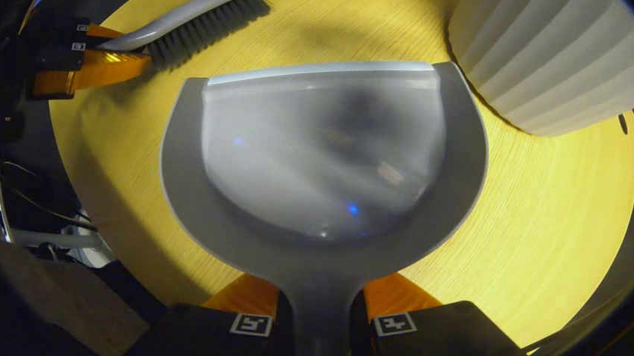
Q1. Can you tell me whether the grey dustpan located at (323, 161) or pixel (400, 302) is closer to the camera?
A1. pixel (400, 302)

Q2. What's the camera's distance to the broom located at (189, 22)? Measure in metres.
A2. 0.17 m

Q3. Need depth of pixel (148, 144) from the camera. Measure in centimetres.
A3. 19 cm

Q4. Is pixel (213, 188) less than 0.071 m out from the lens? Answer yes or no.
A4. no

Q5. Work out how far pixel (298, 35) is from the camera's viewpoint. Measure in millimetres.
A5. 196 mm

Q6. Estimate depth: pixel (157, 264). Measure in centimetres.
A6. 18 cm

